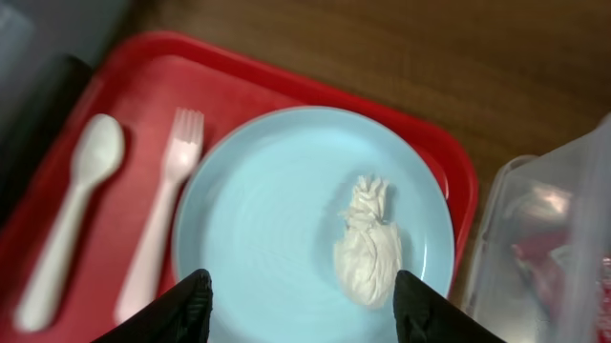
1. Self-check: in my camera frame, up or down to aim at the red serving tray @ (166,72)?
Up.
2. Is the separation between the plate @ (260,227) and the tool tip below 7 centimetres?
No.
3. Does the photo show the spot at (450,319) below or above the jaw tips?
Below.
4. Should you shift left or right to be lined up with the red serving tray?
Left.
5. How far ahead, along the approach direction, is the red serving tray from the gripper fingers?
19.3 centimetres.
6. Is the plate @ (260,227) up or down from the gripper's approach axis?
Down.
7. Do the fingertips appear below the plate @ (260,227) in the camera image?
Yes.
